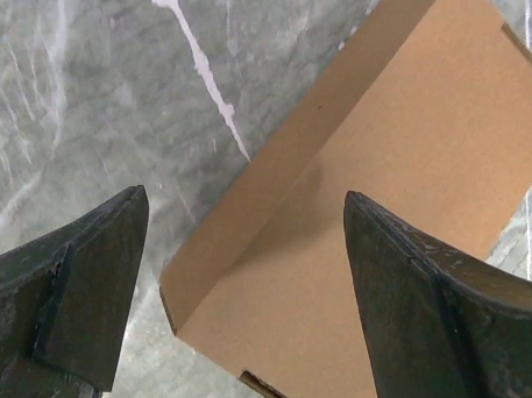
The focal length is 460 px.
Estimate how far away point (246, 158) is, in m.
0.217
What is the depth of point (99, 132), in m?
0.196
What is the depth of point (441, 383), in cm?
7.3
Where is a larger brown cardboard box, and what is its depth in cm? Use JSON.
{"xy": [434, 118], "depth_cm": 18.4}
